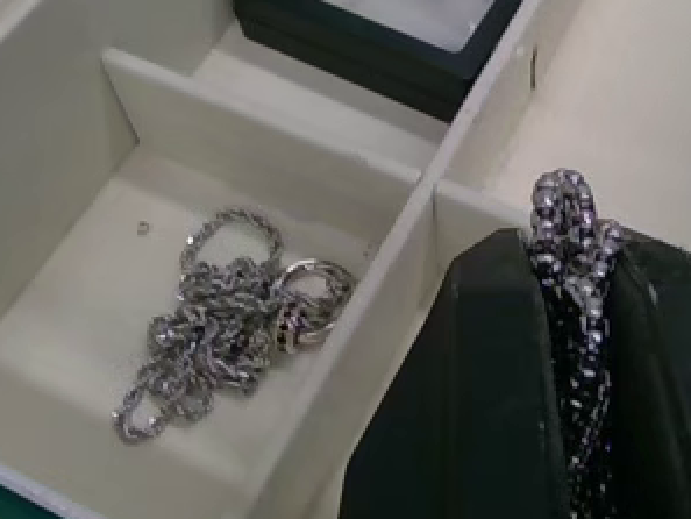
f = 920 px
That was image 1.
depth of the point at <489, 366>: 6.9 centimeters
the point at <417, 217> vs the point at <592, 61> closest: the point at <417, 217>
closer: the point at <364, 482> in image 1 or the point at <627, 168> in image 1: the point at <364, 482> in image 1
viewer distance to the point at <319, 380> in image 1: 16.6 centimeters
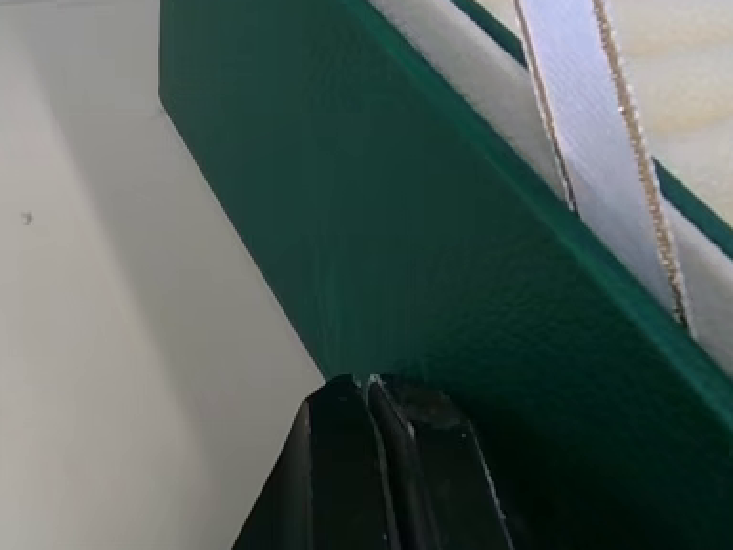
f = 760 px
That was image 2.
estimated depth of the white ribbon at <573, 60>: 7.1 centimeters
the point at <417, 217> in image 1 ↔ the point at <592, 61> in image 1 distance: 8.3 centimeters
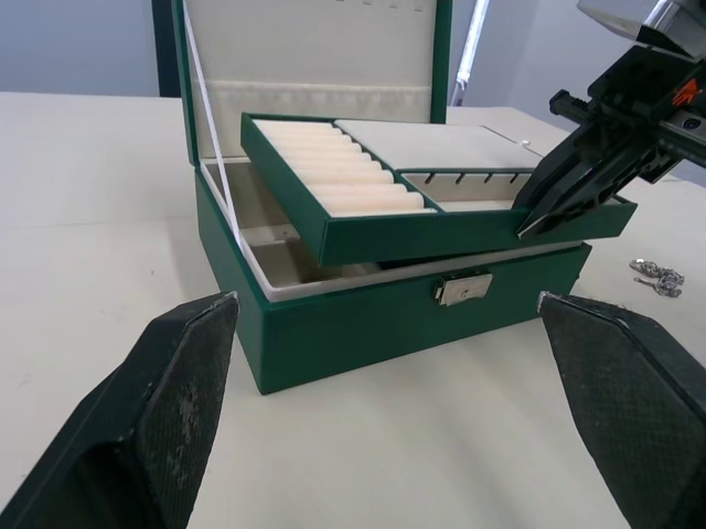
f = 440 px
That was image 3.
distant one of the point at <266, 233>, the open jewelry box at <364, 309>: the point at <266, 233>
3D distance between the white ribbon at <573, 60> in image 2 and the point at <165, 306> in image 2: 8.8 centimeters
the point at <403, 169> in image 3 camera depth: 26.0 centimeters
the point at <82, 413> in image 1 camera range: 19.9 centimeters
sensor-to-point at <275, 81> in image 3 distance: 32.9 centimeters
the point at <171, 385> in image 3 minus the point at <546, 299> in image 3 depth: -3.3 centimeters
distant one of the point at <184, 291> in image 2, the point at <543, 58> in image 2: the point at <184, 291> in image 2
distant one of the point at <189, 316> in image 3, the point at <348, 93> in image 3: the point at <348, 93> in image 3
